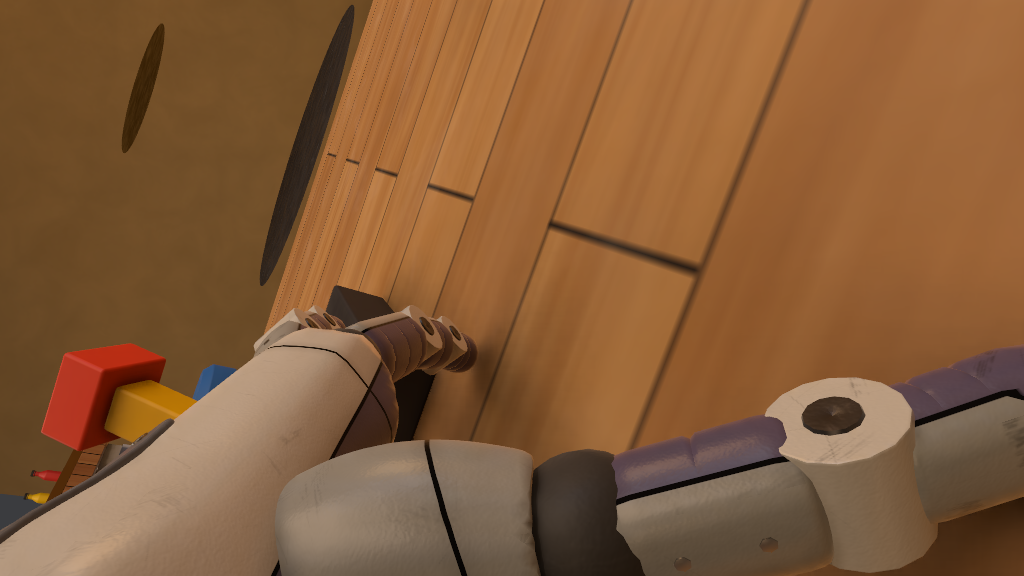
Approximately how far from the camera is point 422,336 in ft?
0.584

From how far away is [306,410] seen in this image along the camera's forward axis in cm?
10.7

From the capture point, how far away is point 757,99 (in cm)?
14.5

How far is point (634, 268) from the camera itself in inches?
6.64

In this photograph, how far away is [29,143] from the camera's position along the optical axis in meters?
4.556

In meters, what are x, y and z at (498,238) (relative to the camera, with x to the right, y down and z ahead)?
(-0.005, -0.019, 0.253)

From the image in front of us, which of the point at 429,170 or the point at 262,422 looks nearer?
the point at 262,422

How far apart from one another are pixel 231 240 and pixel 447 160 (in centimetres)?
534.9

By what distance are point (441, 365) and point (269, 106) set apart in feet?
17.805

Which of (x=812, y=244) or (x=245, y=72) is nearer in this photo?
(x=812, y=244)

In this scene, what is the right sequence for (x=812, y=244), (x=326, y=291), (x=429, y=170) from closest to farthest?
1. (x=812, y=244)
2. (x=429, y=170)
3. (x=326, y=291)

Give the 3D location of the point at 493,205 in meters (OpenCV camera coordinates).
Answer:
(-0.008, -0.034, 0.268)

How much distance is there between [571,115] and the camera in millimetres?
227

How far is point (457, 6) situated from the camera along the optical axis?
0.417 meters

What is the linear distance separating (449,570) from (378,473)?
1.6 centimetres

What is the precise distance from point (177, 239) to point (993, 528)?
5.657 meters

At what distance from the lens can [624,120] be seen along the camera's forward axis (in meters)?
0.194

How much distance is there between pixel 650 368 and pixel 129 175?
5569 millimetres

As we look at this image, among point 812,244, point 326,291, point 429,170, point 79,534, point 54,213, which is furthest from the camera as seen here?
point 54,213

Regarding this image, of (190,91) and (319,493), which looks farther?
(190,91)

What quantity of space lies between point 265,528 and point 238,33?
5576 millimetres

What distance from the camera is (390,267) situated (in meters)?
0.384

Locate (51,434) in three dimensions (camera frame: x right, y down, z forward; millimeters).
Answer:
(-228, 73, 319)
